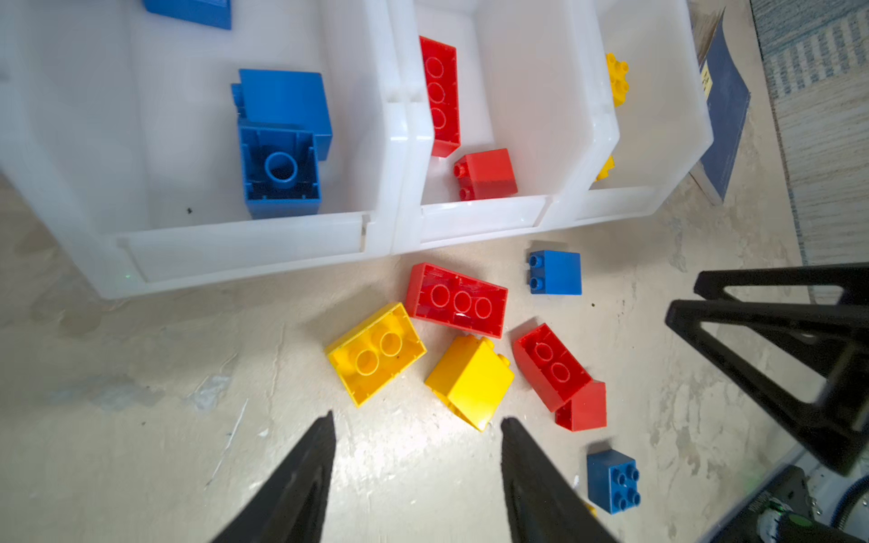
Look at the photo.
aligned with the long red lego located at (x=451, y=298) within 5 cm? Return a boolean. True
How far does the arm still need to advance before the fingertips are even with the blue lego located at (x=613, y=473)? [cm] About 7.5 cm.
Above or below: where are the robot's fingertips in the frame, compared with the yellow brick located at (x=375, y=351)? Below.
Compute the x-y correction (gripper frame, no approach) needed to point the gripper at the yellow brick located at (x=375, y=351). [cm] Left 2.3 cm; down 2.7 cm.
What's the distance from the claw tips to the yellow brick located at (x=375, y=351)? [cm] About 7.6 cm.
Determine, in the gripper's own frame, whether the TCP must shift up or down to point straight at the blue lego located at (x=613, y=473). Down.
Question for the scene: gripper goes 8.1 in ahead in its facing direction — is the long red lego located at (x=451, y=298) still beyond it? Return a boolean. False
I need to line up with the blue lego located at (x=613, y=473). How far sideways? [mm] Right 149 mm.
